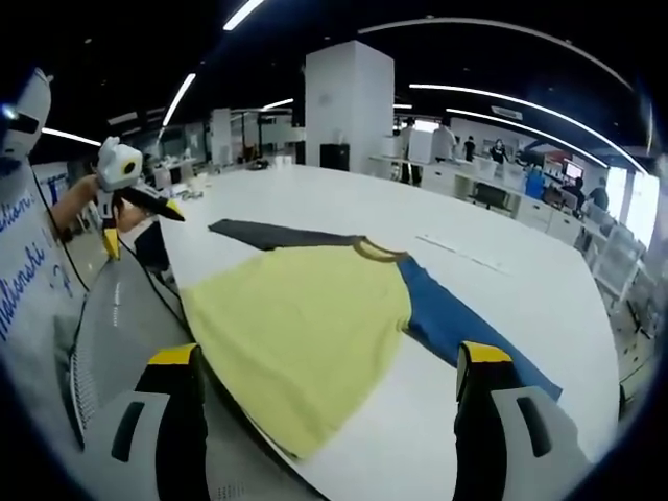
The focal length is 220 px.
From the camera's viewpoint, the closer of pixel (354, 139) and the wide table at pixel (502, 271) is the wide table at pixel (502, 271).
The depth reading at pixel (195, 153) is 4.76 metres.
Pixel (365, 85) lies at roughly 2.45 metres from the camera.
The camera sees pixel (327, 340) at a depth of 0.30 metres.
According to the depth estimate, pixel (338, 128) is 2.83 metres from the camera.
